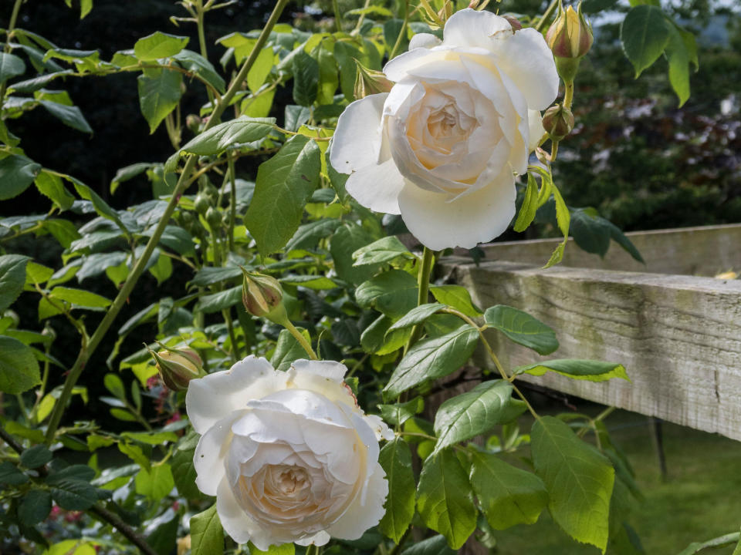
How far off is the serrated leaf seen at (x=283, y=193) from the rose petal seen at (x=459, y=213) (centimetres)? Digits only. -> 10.0
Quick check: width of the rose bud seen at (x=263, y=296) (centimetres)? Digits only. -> 1.8
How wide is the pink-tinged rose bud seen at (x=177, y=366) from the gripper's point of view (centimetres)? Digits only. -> 1.9
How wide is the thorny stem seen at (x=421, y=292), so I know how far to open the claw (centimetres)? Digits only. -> 0.5
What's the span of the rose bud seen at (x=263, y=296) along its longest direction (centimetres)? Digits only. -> 2.9
